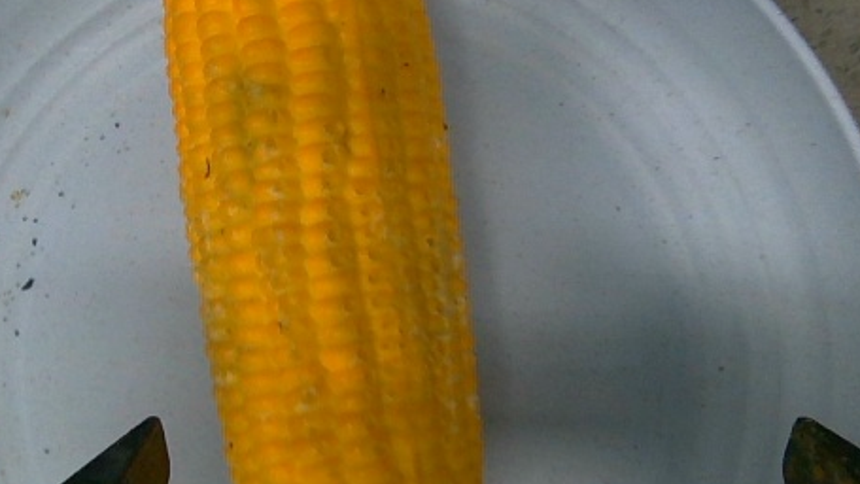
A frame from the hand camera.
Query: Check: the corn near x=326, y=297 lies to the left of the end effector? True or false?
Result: true
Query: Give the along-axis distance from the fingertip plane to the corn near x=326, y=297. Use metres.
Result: 0.026 metres
